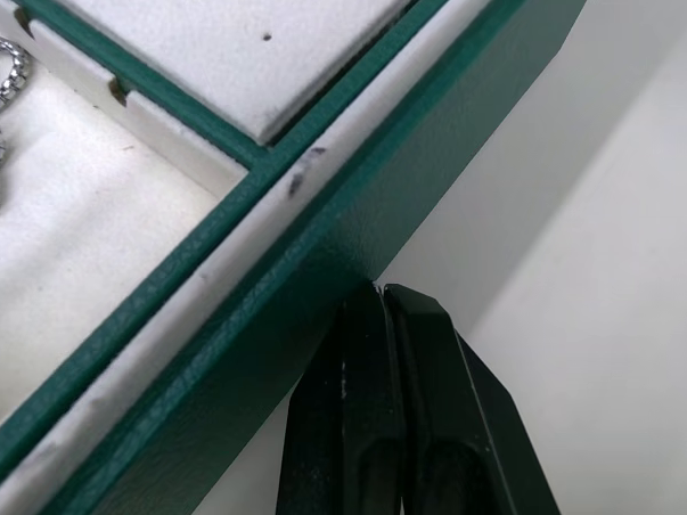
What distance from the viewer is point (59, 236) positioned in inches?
4.14

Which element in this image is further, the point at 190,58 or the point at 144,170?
the point at 144,170

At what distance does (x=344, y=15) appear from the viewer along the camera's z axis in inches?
2.78

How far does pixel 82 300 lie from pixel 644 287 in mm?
132

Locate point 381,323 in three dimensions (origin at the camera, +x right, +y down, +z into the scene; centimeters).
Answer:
(0.6, 1.1, 7.4)

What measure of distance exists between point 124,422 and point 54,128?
0.091 meters

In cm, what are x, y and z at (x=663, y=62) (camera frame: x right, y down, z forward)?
(9.1, -5.6, 12.4)

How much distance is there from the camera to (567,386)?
0.098m

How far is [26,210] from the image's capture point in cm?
10.7

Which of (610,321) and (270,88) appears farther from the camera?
(610,321)

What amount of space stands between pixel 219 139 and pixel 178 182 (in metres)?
0.040

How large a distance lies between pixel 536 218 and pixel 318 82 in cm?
7.1

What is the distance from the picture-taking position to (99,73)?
0.079 m

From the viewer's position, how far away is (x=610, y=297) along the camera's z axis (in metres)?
0.105

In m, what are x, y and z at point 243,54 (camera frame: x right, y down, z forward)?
(-0.016, -0.033, 0.071)

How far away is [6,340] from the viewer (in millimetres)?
98

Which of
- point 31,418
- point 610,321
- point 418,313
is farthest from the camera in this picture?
point 610,321

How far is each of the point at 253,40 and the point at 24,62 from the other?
82mm

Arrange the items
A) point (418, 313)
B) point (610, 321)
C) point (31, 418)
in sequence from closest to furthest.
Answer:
point (31, 418)
point (418, 313)
point (610, 321)

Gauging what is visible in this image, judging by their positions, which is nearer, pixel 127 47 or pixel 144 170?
pixel 127 47

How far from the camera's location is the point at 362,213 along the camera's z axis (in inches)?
2.78

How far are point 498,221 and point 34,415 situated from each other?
10.0 centimetres

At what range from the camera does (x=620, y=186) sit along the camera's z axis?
114mm
